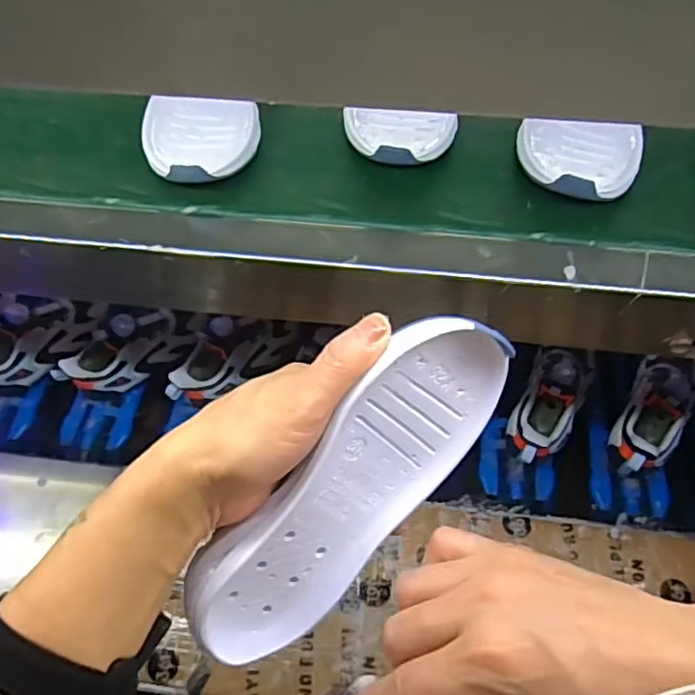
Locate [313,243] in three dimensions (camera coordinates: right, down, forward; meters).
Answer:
(-0.024, -0.073, 0.438)

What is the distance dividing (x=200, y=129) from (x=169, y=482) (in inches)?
12.01

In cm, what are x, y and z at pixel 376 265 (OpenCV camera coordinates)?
(2.1, -5.7, 43.0)

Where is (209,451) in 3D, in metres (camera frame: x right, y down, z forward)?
(-0.064, 0.048, 0.285)

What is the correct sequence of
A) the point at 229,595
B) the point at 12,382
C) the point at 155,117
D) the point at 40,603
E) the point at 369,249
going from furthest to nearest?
the point at 12,382 > the point at 155,117 > the point at 369,249 > the point at 229,595 > the point at 40,603

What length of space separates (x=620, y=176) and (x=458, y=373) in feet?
0.70

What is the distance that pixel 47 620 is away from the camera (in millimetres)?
268

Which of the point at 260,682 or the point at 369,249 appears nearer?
the point at 369,249

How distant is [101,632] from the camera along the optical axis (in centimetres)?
27.5

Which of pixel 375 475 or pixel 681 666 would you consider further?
pixel 375 475

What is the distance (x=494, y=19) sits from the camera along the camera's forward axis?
20.05 inches

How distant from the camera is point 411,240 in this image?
17.17 inches

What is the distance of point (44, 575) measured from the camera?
27.5 centimetres

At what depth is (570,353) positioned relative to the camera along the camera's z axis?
77.3 cm

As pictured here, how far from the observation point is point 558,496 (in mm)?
858

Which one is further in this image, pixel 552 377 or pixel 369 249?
pixel 552 377

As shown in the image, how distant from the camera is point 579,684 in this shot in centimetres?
22.2

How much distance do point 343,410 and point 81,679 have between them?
16.5cm

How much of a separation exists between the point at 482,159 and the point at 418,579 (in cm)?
32.4

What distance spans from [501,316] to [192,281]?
1.400 feet

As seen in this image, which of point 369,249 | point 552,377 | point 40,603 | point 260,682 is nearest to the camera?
point 40,603

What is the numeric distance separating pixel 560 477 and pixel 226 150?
63.8cm

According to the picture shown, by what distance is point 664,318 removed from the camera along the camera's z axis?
76.1 cm
